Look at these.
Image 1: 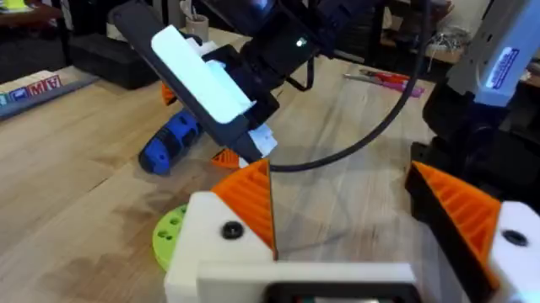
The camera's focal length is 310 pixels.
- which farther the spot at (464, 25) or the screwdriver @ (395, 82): spot at (464, 25)
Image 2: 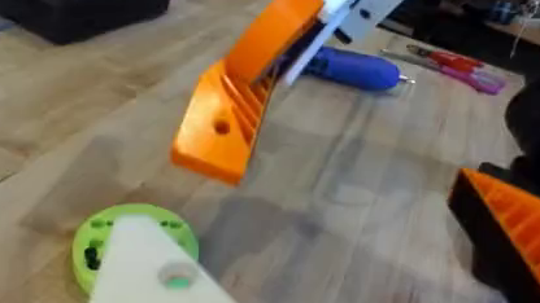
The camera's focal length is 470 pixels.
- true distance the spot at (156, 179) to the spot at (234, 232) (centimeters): 9.0
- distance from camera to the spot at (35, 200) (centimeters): 36.6
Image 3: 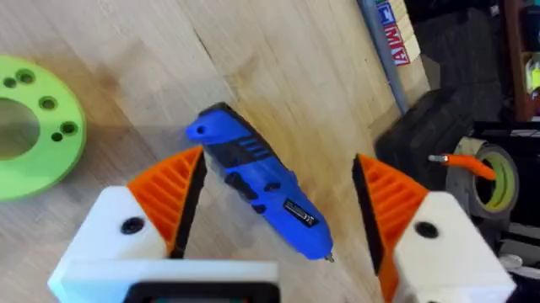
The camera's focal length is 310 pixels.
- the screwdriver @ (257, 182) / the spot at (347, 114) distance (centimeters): 17.8
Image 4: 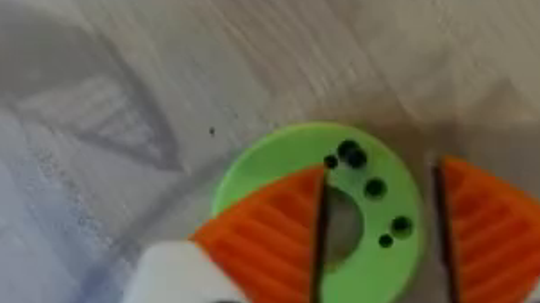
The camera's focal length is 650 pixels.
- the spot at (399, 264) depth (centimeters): 26.5
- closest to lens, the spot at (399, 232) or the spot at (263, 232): spot at (263, 232)
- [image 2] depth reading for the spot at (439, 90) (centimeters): 74.5
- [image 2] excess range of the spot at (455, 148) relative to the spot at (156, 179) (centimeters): 18.0
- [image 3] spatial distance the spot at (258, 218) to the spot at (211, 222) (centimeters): 5.2
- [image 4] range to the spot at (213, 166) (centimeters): 29.2
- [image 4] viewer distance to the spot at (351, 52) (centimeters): 28.3
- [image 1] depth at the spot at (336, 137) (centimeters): 54.9
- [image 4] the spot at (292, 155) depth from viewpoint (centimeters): 26.6
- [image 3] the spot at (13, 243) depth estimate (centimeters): 20.5
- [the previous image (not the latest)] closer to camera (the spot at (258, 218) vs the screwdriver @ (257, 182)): screwdriver @ (257, 182)
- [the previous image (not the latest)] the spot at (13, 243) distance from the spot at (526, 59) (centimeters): 142.9
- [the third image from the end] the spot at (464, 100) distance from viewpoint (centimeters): 73.3
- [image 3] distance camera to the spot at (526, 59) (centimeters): 108.6
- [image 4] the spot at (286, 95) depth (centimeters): 28.7
